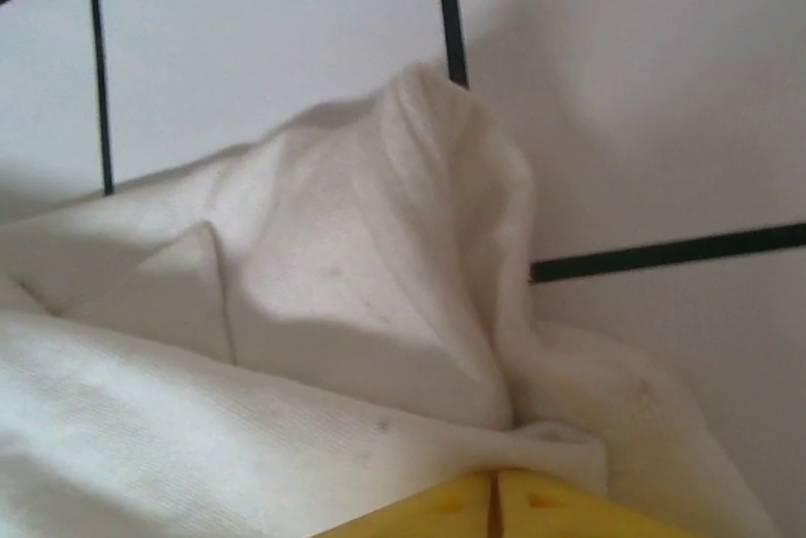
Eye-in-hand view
the white cloth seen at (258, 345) left/right from fingers (cm; positive means right): -4
fingers to the white cloth forward along the gripper's axis (cm): 3
Image-frame vertical shift to point the fingers at the white cloth: up
